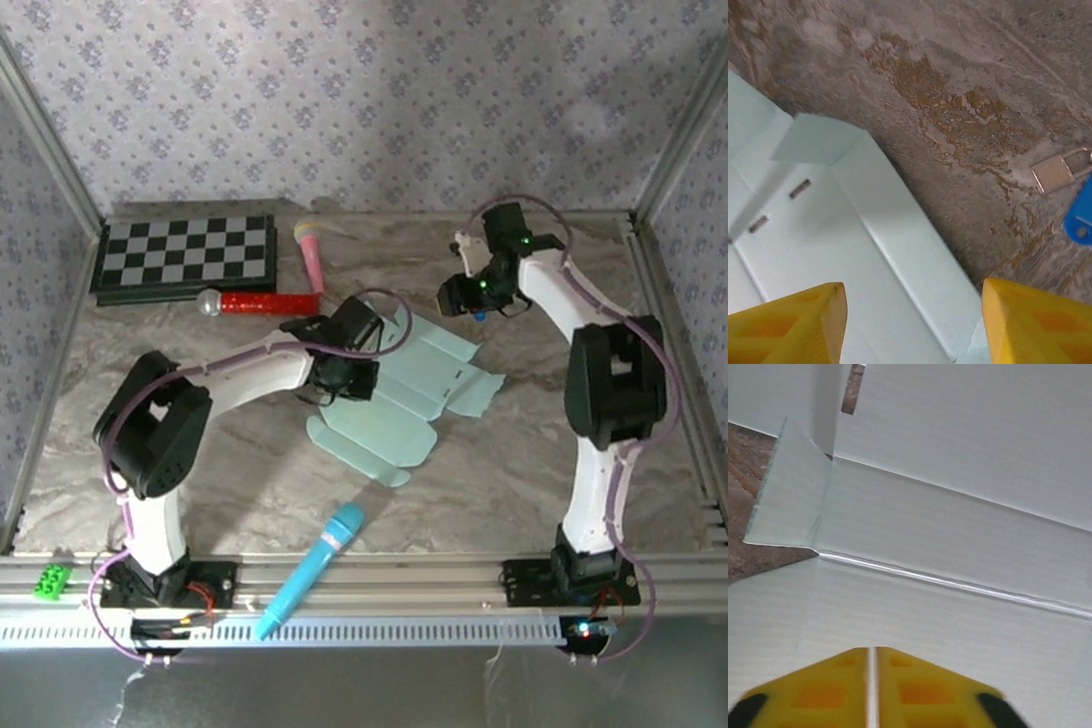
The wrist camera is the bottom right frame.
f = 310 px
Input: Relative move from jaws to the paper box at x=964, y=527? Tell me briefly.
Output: 42 millimeters right, 22 millimeters up and 59 millimeters forward.
